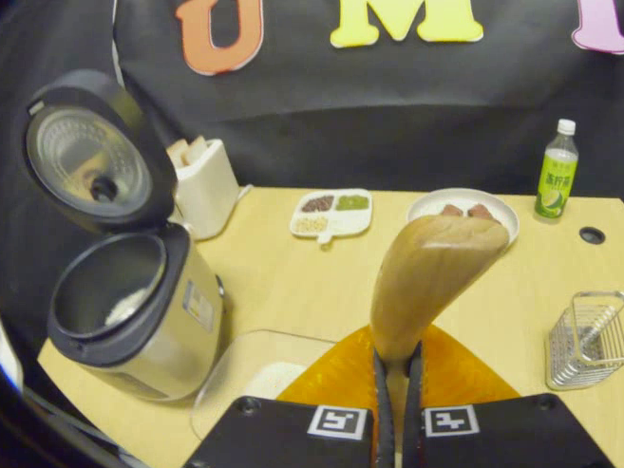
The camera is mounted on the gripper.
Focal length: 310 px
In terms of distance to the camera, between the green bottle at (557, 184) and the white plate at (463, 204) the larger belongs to the white plate.
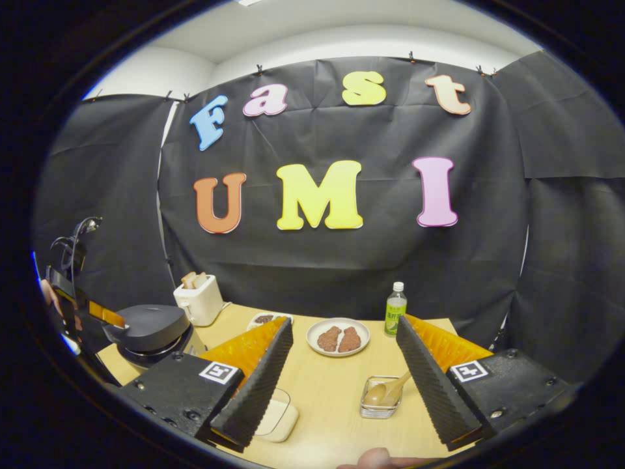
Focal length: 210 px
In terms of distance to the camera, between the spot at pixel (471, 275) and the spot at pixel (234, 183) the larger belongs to the spot at pixel (234, 183).
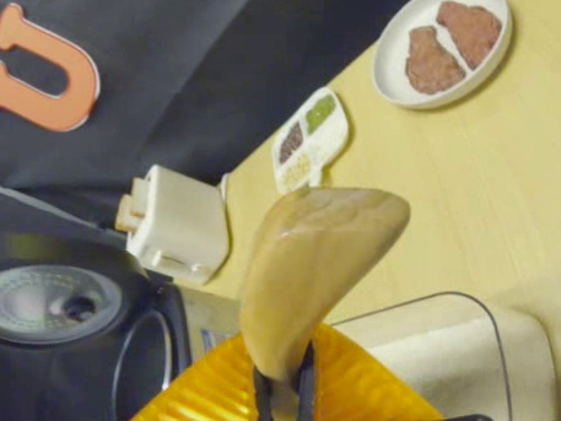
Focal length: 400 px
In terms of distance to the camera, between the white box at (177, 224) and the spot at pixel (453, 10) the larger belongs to the white box at (177, 224).
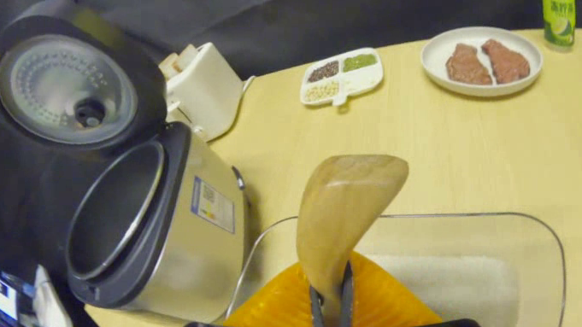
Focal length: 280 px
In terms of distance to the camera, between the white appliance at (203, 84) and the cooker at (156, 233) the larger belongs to the white appliance.
